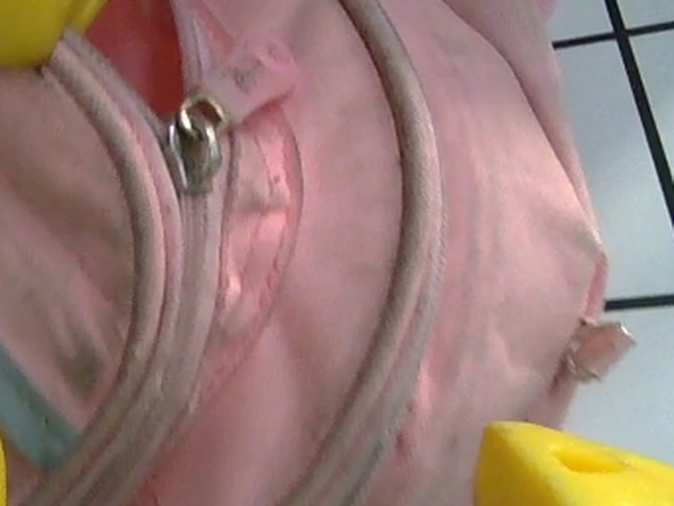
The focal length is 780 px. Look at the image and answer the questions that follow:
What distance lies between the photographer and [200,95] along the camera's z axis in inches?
4.97

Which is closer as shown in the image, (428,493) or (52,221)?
(52,221)

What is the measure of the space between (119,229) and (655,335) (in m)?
0.177

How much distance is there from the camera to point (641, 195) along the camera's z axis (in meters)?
0.259

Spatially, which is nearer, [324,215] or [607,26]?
[324,215]

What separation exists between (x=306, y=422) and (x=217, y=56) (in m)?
0.066

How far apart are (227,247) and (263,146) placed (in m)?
0.019

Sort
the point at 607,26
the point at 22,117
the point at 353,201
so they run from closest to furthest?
the point at 22,117 < the point at 353,201 < the point at 607,26

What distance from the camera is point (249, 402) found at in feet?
0.438

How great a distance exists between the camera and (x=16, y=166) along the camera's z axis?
0.122 meters

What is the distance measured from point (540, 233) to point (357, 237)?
42mm

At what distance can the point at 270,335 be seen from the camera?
136mm

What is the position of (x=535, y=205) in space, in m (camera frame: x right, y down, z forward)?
(0.039, -0.010, 0.160)

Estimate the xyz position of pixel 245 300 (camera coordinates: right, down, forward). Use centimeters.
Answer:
(-1.6, 0.8, 13.3)

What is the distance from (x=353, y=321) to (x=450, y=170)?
0.037 meters

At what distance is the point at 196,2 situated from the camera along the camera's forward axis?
0.150 m

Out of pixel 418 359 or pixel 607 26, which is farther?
pixel 607 26

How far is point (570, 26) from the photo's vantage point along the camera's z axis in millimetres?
291

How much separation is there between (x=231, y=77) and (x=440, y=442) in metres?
0.075

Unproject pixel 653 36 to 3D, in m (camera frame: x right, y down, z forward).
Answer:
(0.110, -0.076, 0.283)

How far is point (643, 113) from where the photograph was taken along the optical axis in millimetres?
271

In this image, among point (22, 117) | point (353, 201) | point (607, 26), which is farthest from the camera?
point (607, 26)

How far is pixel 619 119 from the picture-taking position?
27.2 cm
